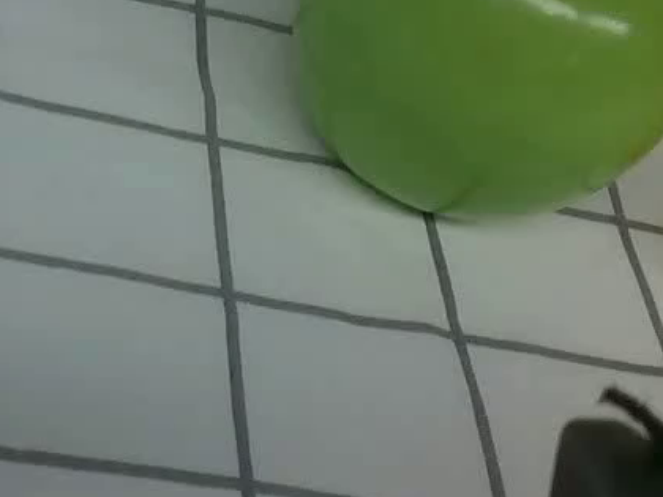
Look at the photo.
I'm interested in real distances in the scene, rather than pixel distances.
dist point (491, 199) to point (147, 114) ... 7.0 centimeters
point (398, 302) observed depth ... 28.3 centimeters
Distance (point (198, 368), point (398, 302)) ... 4.9 centimeters
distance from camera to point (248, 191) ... 28.6 centimeters
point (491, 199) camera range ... 28.1 centimeters
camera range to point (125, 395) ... 24.1 centimeters
